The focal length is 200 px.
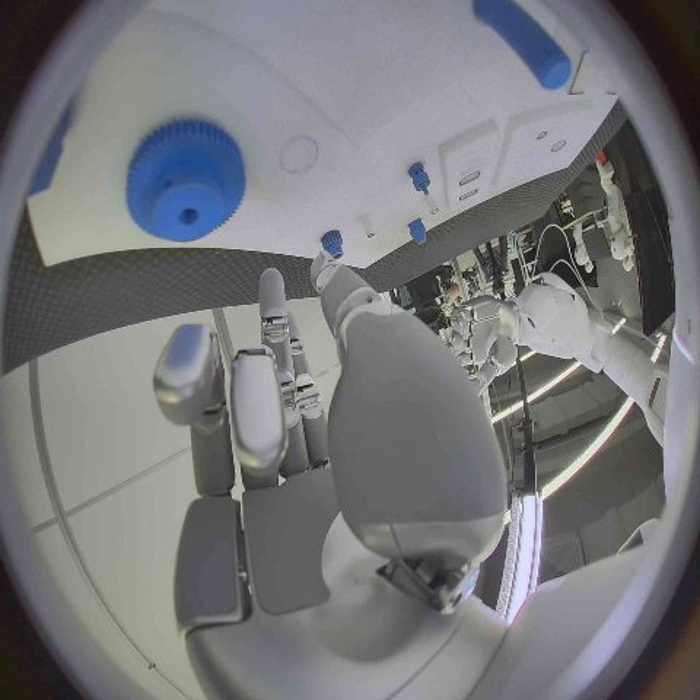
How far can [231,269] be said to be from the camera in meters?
0.184

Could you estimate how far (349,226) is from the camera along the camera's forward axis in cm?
20.1

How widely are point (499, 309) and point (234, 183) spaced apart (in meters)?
0.338

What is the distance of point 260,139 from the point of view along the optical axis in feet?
0.244

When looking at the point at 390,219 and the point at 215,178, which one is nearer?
the point at 215,178

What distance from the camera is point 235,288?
227 mm

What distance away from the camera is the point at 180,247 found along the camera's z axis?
0.371ft

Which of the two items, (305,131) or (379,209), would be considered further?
(379,209)

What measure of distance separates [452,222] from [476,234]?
180 millimetres

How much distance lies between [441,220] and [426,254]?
186mm

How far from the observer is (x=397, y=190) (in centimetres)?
16.3

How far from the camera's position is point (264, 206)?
12.4cm

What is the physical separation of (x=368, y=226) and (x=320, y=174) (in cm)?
8.4

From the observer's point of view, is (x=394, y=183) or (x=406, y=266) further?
(x=406, y=266)

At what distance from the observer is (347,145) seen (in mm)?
100

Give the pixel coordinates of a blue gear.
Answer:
(185, 180)

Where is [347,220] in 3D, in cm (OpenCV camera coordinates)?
(0.5, -10.9, 18.9)

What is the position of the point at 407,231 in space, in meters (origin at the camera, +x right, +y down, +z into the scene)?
(0.096, -0.143, 0.266)
